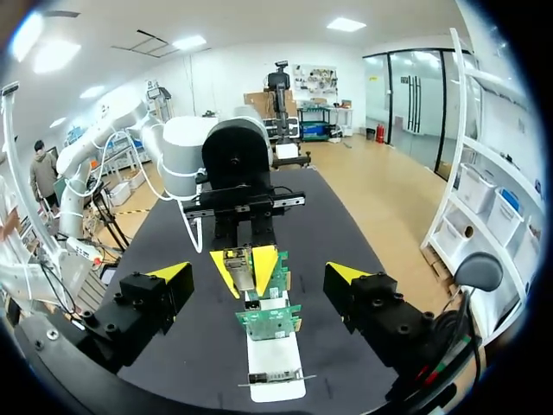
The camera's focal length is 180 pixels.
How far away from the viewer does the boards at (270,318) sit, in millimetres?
Depth: 165 millimetres.
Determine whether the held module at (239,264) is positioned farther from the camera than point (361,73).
No
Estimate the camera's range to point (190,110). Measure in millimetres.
The camera is 3334 millimetres from point (190,110).
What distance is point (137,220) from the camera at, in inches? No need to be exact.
I'd estimate 75 inches.
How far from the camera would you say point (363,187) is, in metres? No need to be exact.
Around 1.99 metres.
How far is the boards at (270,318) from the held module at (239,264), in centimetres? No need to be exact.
10 centimetres
